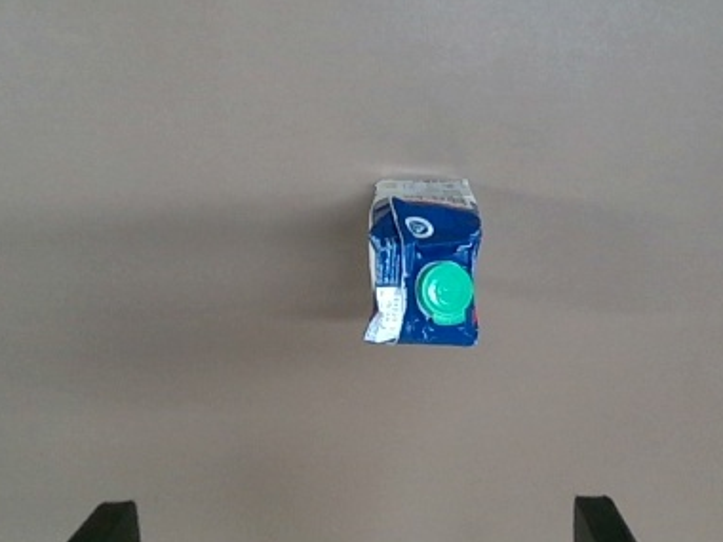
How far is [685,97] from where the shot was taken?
57.3 centimetres

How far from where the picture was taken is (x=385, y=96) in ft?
1.933

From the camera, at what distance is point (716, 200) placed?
59.0 centimetres

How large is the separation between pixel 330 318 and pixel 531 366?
0.179m

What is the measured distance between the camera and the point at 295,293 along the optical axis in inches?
24.90

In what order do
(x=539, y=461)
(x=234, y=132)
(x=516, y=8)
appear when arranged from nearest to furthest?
(x=516, y=8) → (x=234, y=132) → (x=539, y=461)

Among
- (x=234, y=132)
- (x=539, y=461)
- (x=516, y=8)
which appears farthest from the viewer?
(x=539, y=461)

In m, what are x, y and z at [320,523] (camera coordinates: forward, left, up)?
(0.681, 0.036, -0.230)

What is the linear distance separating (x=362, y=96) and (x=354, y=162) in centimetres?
5.4

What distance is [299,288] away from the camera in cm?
63.1

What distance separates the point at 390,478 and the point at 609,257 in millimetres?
274

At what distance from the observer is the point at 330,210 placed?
61.4 centimetres

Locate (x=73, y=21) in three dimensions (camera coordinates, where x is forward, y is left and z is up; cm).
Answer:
(59.2, 23.0, 19.9)

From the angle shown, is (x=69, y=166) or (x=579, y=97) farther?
(x=69, y=166)

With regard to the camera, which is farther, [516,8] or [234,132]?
[234,132]

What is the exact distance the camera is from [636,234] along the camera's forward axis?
0.601 m

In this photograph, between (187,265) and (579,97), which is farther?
(187,265)

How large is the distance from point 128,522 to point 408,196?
0.389 m

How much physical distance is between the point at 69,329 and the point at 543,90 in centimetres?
44.9

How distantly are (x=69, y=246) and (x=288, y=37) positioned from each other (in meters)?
0.255

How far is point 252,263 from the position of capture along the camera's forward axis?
62.9cm

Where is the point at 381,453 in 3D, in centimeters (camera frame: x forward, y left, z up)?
(66.1, -1.8, -16.2)

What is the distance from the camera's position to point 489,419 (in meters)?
0.647
